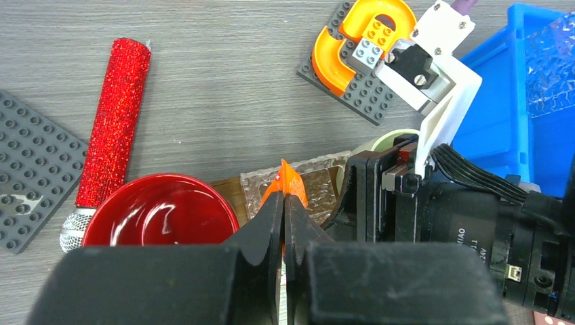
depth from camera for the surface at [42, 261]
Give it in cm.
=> 30.3 centimeters.
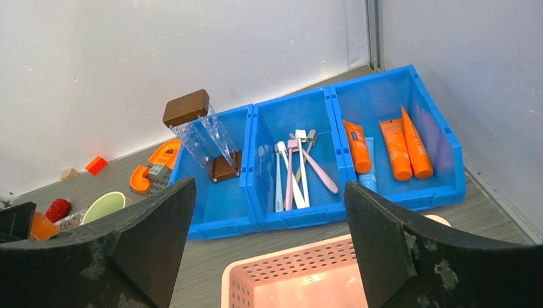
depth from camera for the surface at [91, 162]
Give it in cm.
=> 78.1 centimeters.
